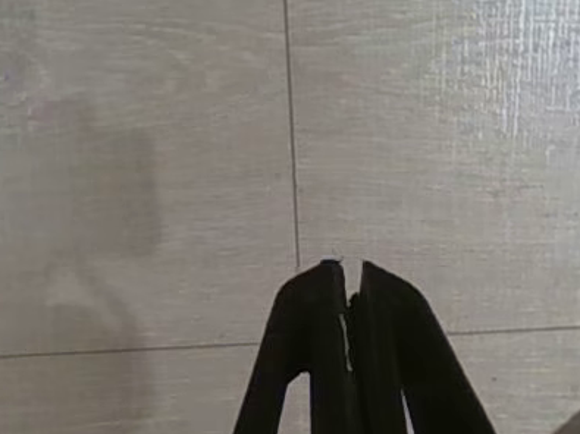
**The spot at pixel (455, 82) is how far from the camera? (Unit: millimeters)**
468 mm

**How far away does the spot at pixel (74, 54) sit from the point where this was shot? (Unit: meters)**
0.465 m

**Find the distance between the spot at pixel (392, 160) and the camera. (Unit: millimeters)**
475 mm

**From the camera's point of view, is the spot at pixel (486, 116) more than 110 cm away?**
Nope

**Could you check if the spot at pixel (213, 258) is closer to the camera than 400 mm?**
Nope

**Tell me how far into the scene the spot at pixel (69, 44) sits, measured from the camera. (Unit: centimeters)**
46.5 cm

